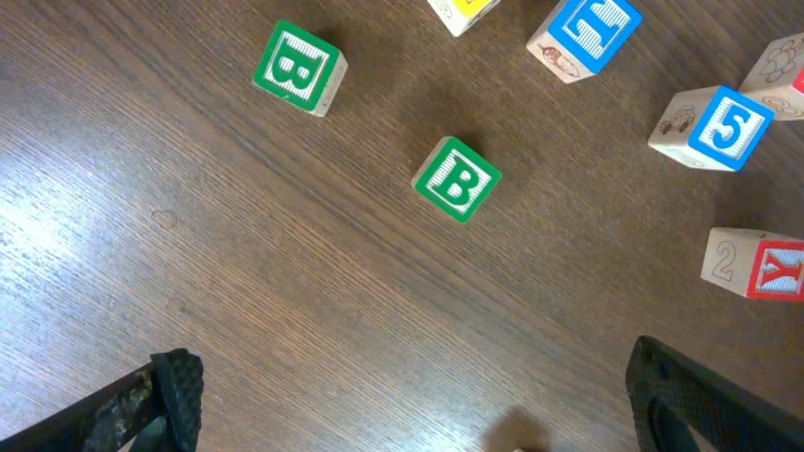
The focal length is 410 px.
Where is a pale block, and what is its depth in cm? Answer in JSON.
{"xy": [751, 258], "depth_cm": 19.8}
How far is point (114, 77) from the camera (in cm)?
20.7
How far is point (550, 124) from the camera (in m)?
0.213
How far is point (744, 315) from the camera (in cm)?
23.5
